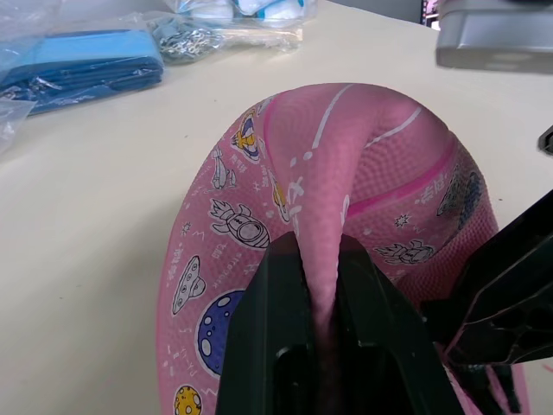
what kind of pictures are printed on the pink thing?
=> rockets, planets and a ufo
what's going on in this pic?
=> a black gripper is holding a pink cap-like fabric item over a pale table, with some plastic-wrapped packets in the background.
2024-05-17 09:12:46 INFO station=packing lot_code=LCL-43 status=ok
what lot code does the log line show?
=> the lot code is LCL-43.
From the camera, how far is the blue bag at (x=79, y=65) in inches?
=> about 14.7 in
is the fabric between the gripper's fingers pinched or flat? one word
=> pinched
